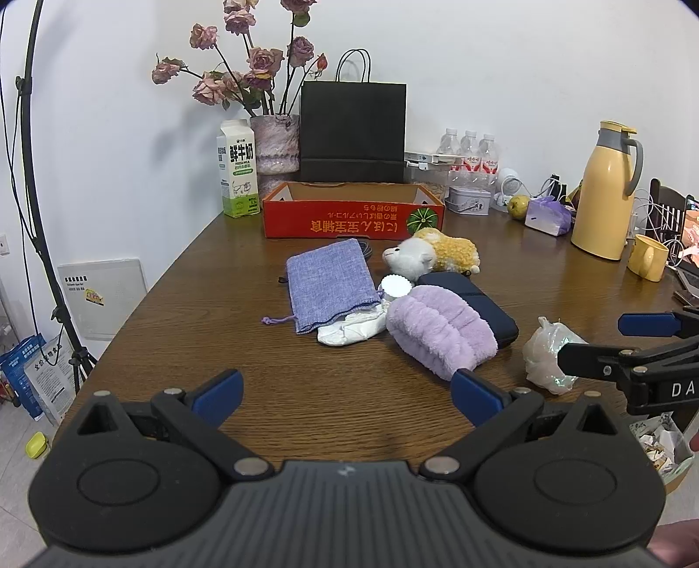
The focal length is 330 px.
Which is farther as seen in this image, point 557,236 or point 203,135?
point 203,135

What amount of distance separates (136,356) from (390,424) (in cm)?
25.1

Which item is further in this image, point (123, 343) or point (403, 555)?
point (123, 343)

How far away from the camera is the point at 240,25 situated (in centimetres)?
44.7

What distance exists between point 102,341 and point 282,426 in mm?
1233

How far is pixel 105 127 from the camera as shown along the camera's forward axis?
2.263ft

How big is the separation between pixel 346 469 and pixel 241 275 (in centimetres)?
41.2

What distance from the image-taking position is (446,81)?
0.74m

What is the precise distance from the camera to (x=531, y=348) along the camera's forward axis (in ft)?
0.78

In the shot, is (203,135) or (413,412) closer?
(413,412)

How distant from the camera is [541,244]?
60.6 cm

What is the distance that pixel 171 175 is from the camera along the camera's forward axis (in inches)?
31.46

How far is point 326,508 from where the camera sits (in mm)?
48

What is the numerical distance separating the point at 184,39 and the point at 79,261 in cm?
82.4

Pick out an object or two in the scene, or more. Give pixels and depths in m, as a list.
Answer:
- purple drawstring pouch (328, 284): 0.372 m
- lilac fluffy cloth (441, 334): 0.253 m
- crumpled white cloth (350, 330): 0.304 m

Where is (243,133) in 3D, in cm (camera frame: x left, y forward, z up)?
(23.6, 64.7, 35.9)

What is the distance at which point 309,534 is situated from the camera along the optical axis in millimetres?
41

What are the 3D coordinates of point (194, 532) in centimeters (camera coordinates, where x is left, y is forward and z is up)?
(2.5, 3.8, -3.9)
